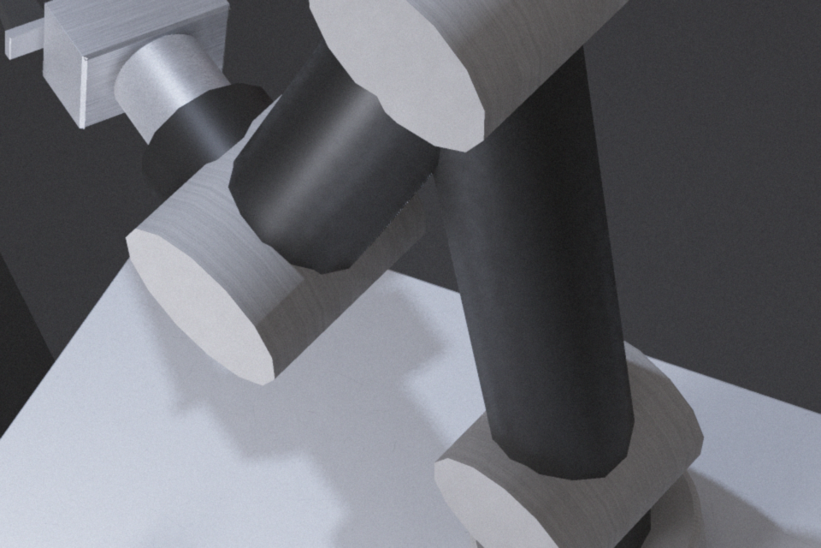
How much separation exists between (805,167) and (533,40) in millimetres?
1685

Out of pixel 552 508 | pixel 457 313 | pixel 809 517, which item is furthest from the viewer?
pixel 457 313

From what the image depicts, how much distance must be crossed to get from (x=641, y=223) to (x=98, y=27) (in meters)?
1.440

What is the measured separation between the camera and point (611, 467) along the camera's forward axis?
1.386 meters

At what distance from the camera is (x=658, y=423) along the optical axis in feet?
4.600

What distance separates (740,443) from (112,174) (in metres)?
1.470

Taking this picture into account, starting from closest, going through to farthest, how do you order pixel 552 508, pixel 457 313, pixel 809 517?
pixel 552 508
pixel 809 517
pixel 457 313

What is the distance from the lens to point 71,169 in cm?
290.8

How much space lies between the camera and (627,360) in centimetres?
140.6

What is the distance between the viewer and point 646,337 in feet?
8.606

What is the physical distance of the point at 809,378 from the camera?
255.7 cm

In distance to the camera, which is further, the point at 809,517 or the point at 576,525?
the point at 809,517

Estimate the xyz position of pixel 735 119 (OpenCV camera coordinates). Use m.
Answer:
(0.348, -0.165, 2.775)

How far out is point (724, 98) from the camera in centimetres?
279.5

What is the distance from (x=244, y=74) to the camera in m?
2.948

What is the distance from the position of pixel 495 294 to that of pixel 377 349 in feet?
1.282

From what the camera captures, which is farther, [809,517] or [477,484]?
[809,517]

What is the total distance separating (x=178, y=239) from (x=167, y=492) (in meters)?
0.384

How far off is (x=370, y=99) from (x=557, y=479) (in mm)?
317

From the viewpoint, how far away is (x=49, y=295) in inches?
110.32

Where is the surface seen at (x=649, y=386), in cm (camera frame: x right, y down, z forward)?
(12.9, 6.1, 140.2)

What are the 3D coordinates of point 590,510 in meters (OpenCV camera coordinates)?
(0.096, 0.126, 1.382)

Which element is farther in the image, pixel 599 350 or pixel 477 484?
pixel 477 484
